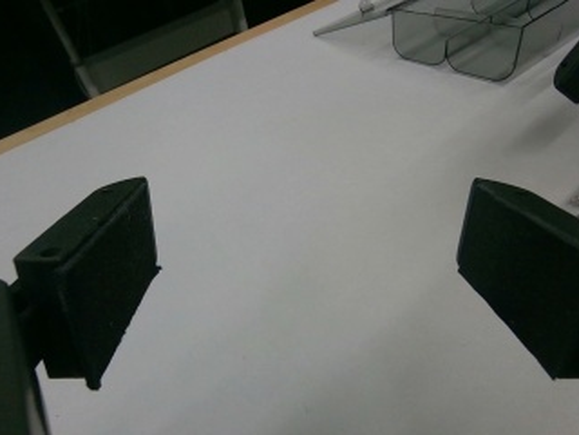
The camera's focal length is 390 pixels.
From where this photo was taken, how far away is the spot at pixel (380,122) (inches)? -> 12.5
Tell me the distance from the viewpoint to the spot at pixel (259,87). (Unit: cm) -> 41.3
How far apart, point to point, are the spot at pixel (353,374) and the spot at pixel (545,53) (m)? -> 0.328
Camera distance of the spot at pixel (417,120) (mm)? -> 309
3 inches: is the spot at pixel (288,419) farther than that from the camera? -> yep
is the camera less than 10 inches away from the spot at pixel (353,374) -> yep
